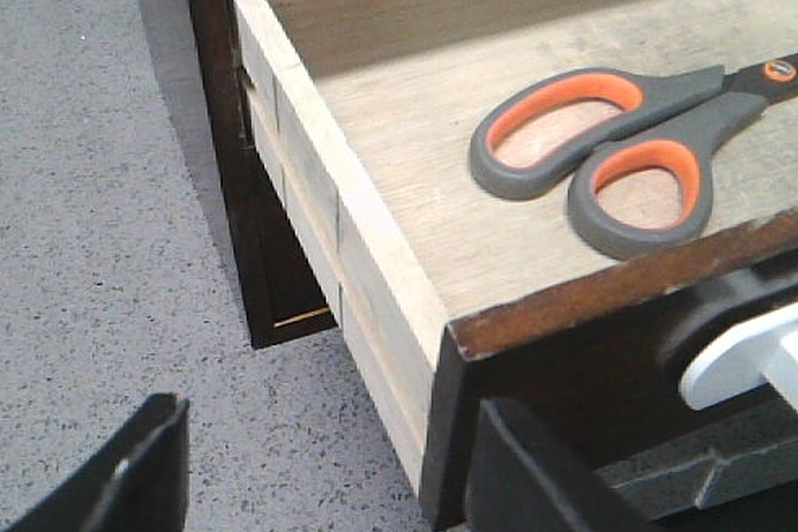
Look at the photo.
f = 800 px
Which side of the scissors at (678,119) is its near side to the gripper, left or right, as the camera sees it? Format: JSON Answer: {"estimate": "left"}
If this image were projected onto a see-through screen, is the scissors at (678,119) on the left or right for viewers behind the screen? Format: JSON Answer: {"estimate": "left"}
